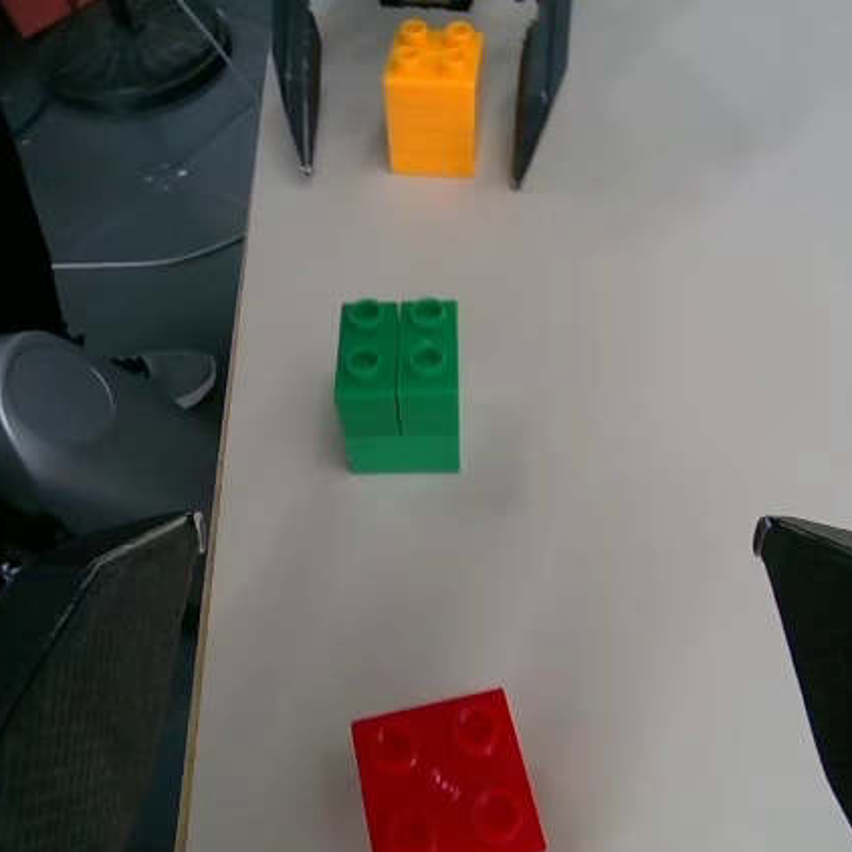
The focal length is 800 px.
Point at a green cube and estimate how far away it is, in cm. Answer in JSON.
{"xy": [408, 382], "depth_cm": 19.3}
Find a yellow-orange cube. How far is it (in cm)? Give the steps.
Pixel: (437, 95)
Edges: (385, 94), (477, 101)
Apparent size = √((477 − 385)² + (101 − 94)²) = 92 px
True size ≈ 3.0 cm
Depth = focal length × true size ÷ apparent size = 800 × 3.0 ÷ 92 = 26.1 cm
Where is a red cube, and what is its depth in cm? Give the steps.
Pixel: (447, 784)
Edges: (364, 809), (525, 772)
Apparent size = √((525 − 364)² + (809 − 772)²) = 165 px
True size ≈ 3.0 cm
Depth = focal length × true size ÷ apparent size = 800 × 3.0 ÷ 165 = 14.5 cm
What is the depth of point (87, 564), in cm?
7.2
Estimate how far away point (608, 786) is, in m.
0.175
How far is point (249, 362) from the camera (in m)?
0.244
